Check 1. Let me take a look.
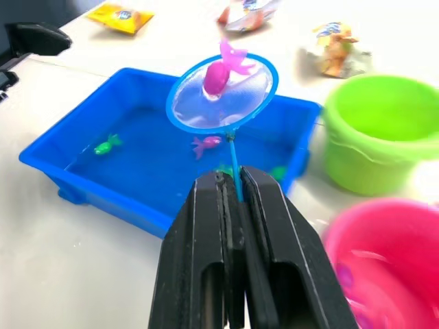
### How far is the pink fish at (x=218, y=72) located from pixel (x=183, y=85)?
2.9 cm

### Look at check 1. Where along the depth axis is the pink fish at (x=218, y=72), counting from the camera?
17.5 cm

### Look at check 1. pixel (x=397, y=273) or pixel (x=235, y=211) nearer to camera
Pixel (x=235, y=211)

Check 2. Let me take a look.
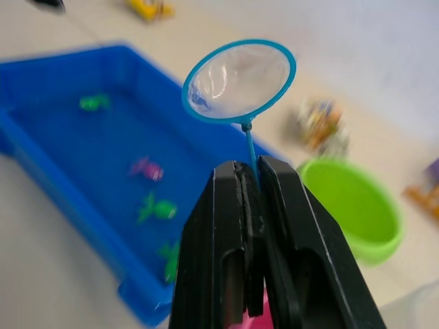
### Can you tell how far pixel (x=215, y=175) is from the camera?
7.6 cm

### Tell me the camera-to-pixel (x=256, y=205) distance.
6.8 cm

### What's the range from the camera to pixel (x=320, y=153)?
45.3 cm

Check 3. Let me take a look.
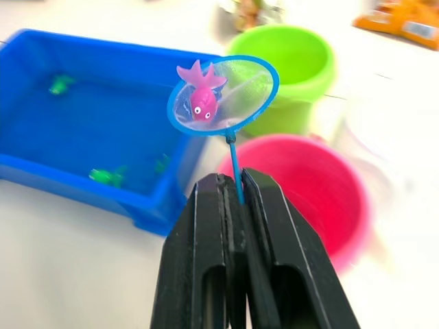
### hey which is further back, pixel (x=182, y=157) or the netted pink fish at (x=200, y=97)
Pixel (x=182, y=157)

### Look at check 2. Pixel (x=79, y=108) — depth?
34.8 cm

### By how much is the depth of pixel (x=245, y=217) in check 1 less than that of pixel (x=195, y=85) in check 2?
10.9 cm

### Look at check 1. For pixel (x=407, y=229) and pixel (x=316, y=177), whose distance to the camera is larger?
Pixel (x=316, y=177)

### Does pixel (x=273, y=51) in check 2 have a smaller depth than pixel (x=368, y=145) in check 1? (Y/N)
Y

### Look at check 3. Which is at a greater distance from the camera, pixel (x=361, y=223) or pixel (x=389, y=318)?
Pixel (x=389, y=318)

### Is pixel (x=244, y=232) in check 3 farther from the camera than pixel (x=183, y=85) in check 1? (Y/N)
N

